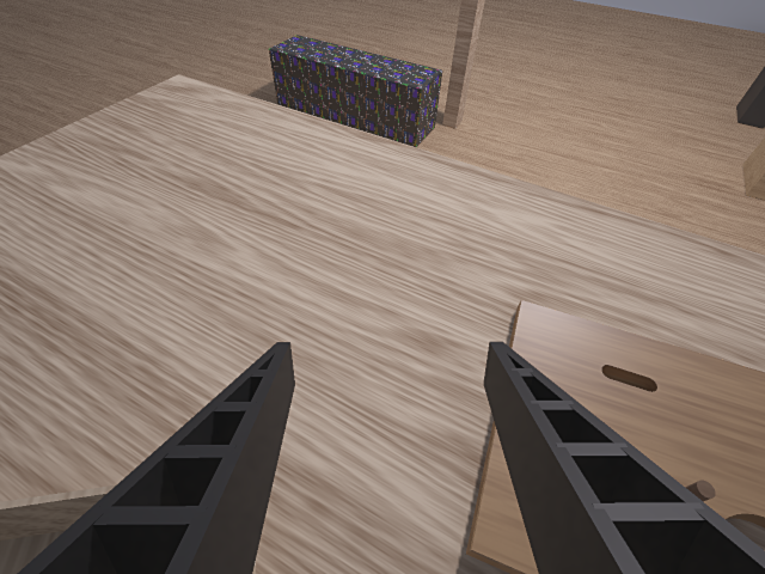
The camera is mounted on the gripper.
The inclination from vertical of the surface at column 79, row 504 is 1 degree.
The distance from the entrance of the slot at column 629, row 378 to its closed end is 0.7 centimeters.
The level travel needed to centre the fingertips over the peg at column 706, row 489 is 9.4 centimeters.
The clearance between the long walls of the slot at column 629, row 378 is 0.8 centimeters.
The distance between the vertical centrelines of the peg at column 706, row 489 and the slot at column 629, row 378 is 7.3 centimeters.
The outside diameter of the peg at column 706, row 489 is 0.5 centimeters.
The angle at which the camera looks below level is 49 degrees.
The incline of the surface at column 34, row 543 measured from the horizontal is 0 degrees.
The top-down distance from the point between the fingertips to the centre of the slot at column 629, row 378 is 12.6 centimeters.
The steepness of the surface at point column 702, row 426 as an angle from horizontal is 0 degrees.
